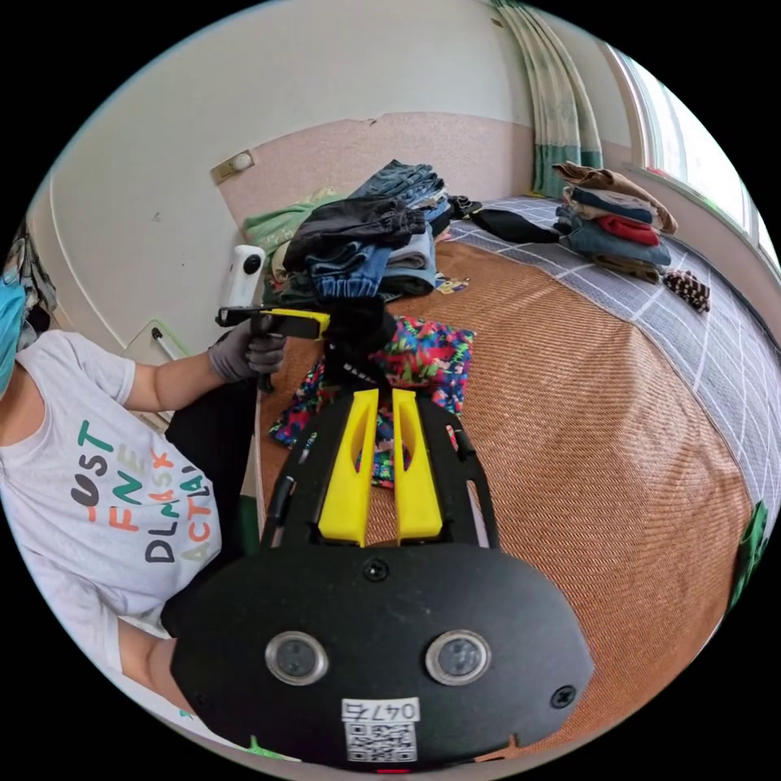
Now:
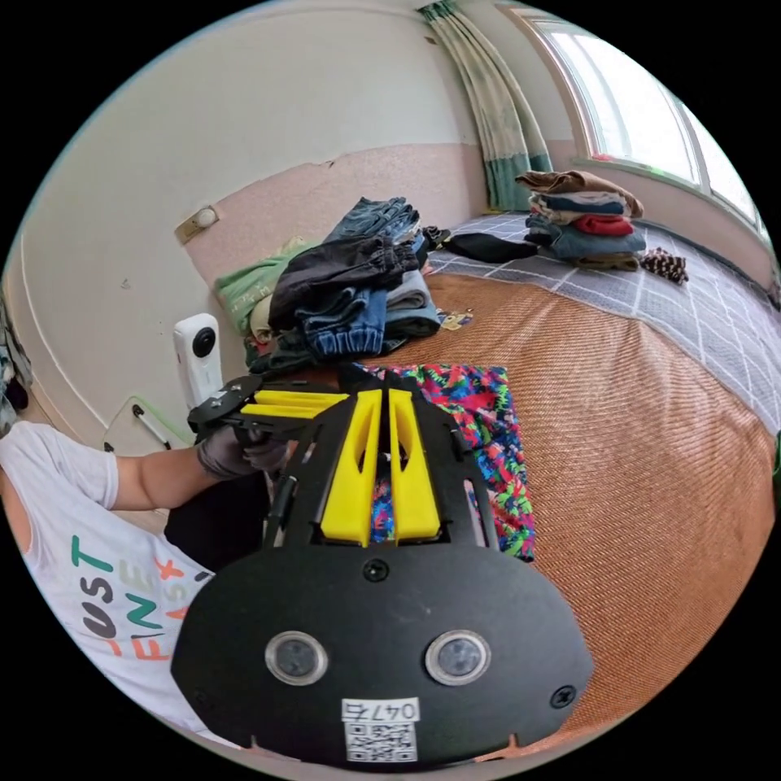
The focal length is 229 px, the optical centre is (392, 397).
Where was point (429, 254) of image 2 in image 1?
[453, 222]
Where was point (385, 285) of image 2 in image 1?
[390, 243]
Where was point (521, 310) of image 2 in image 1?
[515, 288]
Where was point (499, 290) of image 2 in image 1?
[502, 267]
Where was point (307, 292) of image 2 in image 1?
[318, 241]
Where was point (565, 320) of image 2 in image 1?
[556, 306]
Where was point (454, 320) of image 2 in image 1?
[450, 285]
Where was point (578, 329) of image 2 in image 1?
[565, 316]
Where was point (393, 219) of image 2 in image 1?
[416, 184]
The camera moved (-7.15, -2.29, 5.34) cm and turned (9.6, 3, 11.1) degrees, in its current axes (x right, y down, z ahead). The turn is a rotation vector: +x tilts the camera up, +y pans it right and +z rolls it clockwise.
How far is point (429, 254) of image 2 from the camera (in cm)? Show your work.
In image 1: (453, 222)
Lens distortion: too large to triangulate
Depth by eye: about 83.5 cm
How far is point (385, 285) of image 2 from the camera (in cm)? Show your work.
In image 1: (390, 243)
Lens distortion: too large to triangulate
Depth by eye: about 43.2 cm
